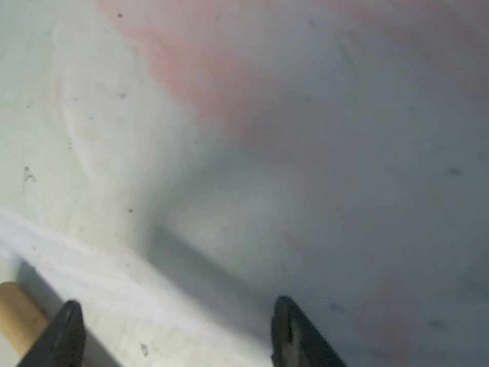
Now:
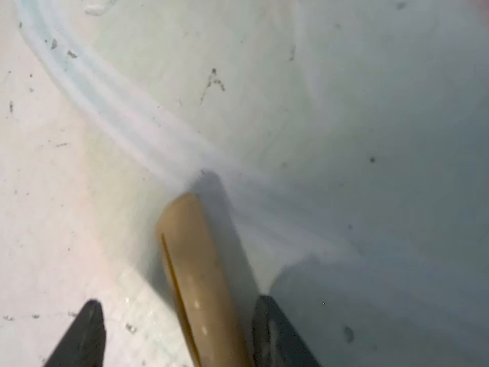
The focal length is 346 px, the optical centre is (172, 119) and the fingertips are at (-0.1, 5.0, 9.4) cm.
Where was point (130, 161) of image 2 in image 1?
out of view
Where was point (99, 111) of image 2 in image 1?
out of view
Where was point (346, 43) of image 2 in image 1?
[99, 129]
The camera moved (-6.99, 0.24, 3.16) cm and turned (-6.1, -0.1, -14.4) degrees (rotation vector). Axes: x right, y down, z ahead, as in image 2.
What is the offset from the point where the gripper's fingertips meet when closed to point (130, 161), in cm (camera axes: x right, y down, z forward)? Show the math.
Match in image 1: out of view, so can't triangulate
Depth ≈ 11.3 cm
Right of the camera = (x − centre x) × depth ÷ focal length = (130 − 172) × 11.3 ÷ 346 = -1.4 cm
Down from the camera = (y − centre y) × depth ÷ focal length = (161 − 119) × 11.3 ÷ 346 = 1.4 cm
From the fingertips = (right, down, depth) − fingertips = (-1.4, 1.4, 11.3) − (-0.1, 5.0, 9.4) = (-1.3, -3.6, 1.9) cm
Would closing now pinch that exact spot? no
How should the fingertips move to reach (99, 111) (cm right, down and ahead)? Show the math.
Match in image 1: out of view, so can't triangulate
Depth ≈ 11.8 cm
Right of the camera = (x − centre x) × depth ÷ focal length = (99 − 172) × 11.8 ÷ 346 = -2.5 cm
Down from the camera = (y − centre y) × depth ÷ focal length = (111 − 119) × 11.8 ÷ 346 = -0.3 cm
From the fingertips = (right, down, depth) − fingertips = (-2.5, -0.3, 11.8) − (-0.1, 5.0, 9.4) = (-2.4, -5.3, 2.4) cm
Would closing now pinch that exact spot? no
